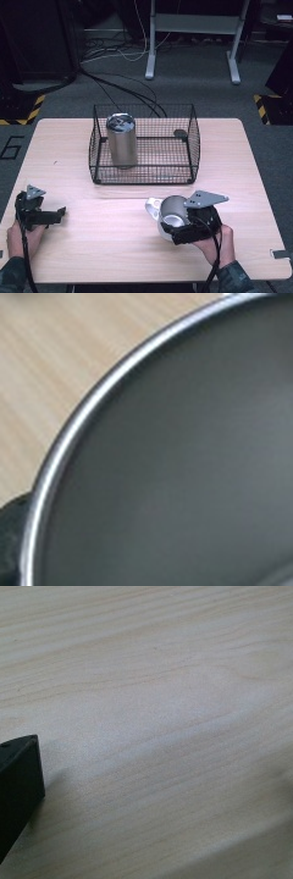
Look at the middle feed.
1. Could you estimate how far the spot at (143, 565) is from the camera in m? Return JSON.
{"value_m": 0.091}
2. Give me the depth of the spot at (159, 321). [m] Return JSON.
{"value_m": 0.341}
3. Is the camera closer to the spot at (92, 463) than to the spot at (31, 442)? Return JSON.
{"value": true}
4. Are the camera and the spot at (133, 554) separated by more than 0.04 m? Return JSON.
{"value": true}
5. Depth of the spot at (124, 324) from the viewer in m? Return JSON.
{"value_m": 0.347}
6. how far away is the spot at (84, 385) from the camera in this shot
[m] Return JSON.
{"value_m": 0.322}
